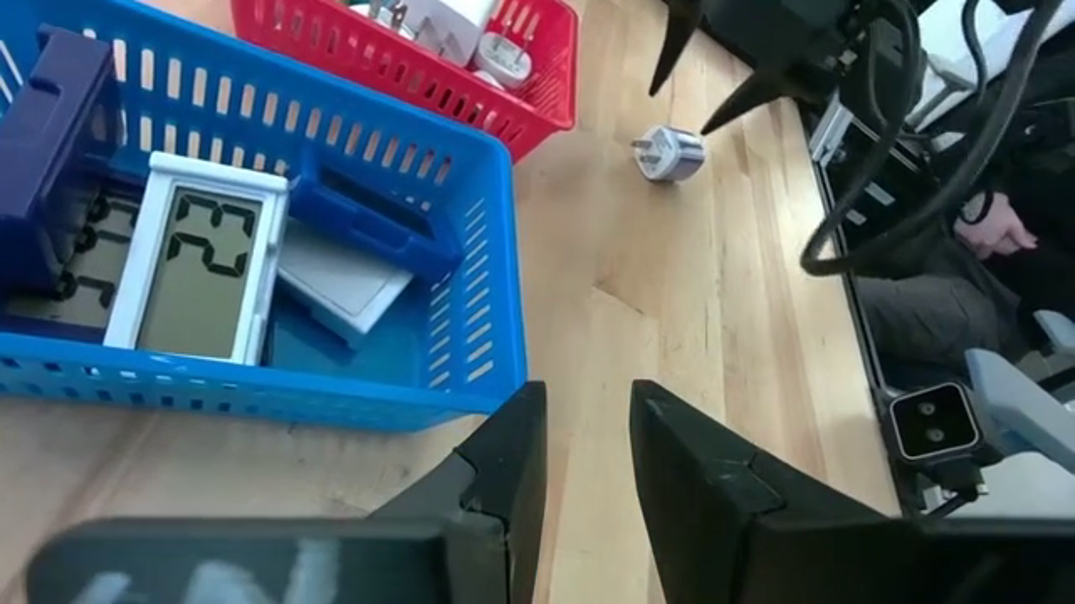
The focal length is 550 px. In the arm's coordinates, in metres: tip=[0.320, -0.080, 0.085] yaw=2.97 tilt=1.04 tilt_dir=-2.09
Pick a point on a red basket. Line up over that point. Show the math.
Red basket: pixel (311, 31)
Spot straight below the gripper: (418, 512)
Offset right in the picture ~ -0.081 m
Offset up in the picture ~ 0.168 m
Picture right, in the arm's axes = (cos(yaw), sin(yaw)) = (cos(2.97), sin(2.97)) = (-0.985, 0.171)
Picture up, in the arm's axes = (-sin(yaw), cos(yaw)) = (-0.171, -0.985)
Move = offset right * picture right + offset up * picture up = -0.081 * (-0.985, 0.171) + 0.168 * (-0.171, -0.985) = (0.051, -0.179) m
New position = tip + move = (0.320, -0.080) + (0.051, -0.179) = (0.371, -0.259) m
Length of the move = sqrt(0.051**2 + (-0.179)**2) = 0.186 m
Lined up already (within 0.02 m)? 0.186 >= 0.02, so no
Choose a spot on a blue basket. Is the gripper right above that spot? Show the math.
Blue basket: pixel (442, 366)
Spot straight below the gripper: (418, 512)
Offset right in the picture ~ -0.003 m
Offset up in the picture ~ 0.046 m
Picture right, in the arm's axes = (cos(yaw), sin(yaw)) = (cos(2.97), sin(2.97)) = (-0.985, 0.171)
Picture up, in the arm's axes = (-sin(yaw), cos(yaw)) = (-0.171, -0.985)
Move = offset right * picture right + offset up * picture up = -0.003 * (-0.985, 0.171) + 0.046 * (-0.171, -0.985) = (-0.005, -0.046) m
New position = tip + move = (0.320, -0.080) + (-0.005, -0.046) = (0.315, -0.126) m
Length of the move = sqrt((-0.005)**2 + (-0.046)**2) = 0.046 m
Lined up (within 0.02 m)? 0.046 >= 0.02, so no
